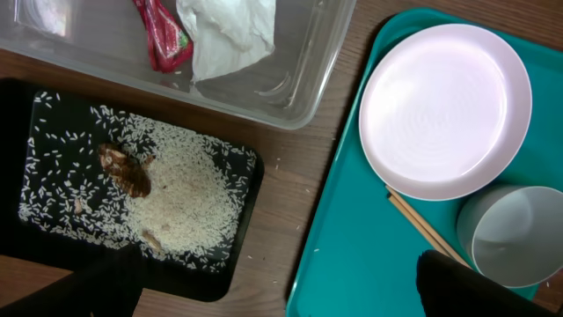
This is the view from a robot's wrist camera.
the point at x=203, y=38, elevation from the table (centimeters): 3.2
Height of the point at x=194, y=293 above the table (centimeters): 2.6
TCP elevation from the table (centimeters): 23.7
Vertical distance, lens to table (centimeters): 32.2
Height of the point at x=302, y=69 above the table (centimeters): 0.0
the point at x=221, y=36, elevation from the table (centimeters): 3.1
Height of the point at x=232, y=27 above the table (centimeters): 3.6
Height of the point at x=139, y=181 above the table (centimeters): 1.9
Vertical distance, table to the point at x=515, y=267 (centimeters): 2.7
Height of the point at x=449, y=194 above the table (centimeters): 1.7
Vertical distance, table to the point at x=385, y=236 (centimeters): 0.0
